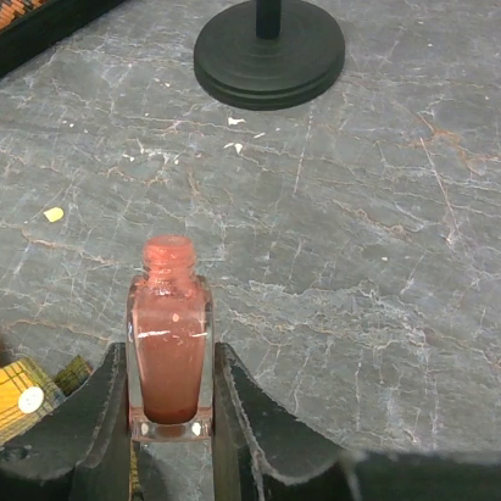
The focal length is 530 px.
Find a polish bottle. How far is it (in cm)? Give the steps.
Position in the image: (170, 340)
Opposite edges: (170, 235), (170, 440)
Size in the image = 440 - 235 = 205 px
Physical size ~ 4.8 cm
Distance from the camera = focal length * physical size / size in the image = 530 * 4.8 / 205 = 12.4 cm
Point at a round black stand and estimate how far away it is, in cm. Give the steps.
Position in the image: (271, 43)
Opposite edges: (194, 54), (344, 54)
Size in the image = 344 - 194 = 150 px
Physical size ~ 10.6 cm
Distance from the camera = focal length * physical size / size in the image = 530 * 10.6 / 150 = 37.5 cm
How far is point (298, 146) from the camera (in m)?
0.35
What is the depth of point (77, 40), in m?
0.43
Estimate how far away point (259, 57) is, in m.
0.37
